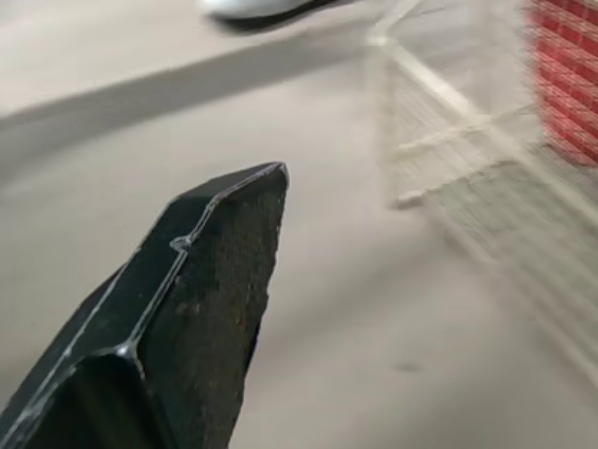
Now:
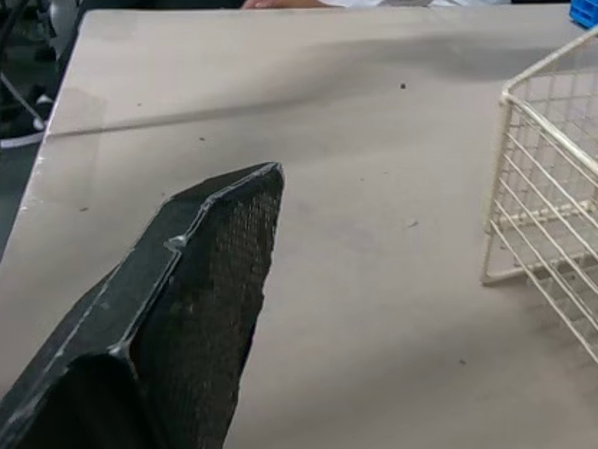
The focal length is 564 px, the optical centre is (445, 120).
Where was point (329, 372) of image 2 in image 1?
hidden
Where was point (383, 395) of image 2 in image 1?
[314, 320]
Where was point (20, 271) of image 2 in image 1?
out of view
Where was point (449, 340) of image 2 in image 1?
[368, 264]
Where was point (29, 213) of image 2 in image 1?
out of view
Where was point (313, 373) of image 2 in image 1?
hidden
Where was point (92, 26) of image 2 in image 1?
out of view
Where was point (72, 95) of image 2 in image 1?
out of view
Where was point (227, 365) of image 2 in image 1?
on the gripper
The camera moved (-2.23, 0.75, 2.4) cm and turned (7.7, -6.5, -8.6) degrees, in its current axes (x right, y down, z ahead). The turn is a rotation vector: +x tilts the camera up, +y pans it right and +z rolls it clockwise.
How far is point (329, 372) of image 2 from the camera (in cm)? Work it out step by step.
Match in image 1: hidden, so can't triangulate
Estimated depth ≈ 23.3 cm
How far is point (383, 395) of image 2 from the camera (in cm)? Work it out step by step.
Match in image 1: (314, 320)
Lens distortion: small
Corrected for the turn = (314, 320) rotated by (-7.7, 6.5, 8.6) degrees = (340, 386)
Shift in x = 340 - 383 = -43 px
Pixels from centre = 340 - 445 = -105 px
Depth = (focal length * move right - pixels from centre * move ahead) / shift = (564 * (-2.23) - (-105) * 2.4) / (-43) = (-1257.72 - (-252)) / (-43) = -1005.72 / (-43) = 23.4 cm
